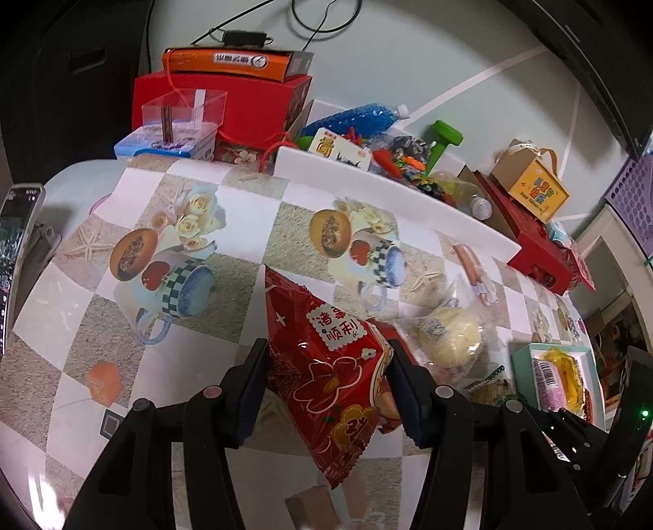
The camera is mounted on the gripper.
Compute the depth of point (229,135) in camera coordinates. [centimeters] About 33.4 cm.
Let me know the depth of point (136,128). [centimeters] About 30.2 cm.
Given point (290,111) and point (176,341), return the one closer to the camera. Point (176,341).
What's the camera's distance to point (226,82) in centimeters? About 27.1 cm.
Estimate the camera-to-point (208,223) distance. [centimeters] About 19.2 cm.
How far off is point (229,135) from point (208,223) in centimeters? About 23.9 cm.
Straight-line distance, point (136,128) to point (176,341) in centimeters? About 44.4 cm.
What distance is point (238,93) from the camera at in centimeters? About 28.6 cm.
